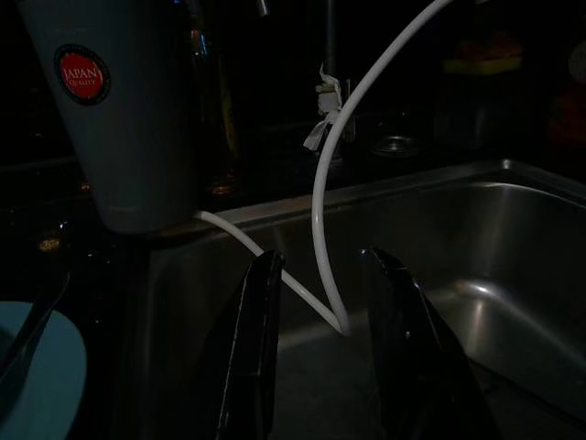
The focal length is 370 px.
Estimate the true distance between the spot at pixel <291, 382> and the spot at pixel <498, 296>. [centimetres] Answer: 31.2 cm
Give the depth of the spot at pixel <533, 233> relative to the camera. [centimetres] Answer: 47.9 cm
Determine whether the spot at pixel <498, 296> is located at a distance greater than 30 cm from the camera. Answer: yes
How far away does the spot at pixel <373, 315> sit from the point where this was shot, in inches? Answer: 3.9 in
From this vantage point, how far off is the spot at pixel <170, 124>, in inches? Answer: 13.2 in
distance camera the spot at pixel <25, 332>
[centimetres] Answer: 23.7 cm
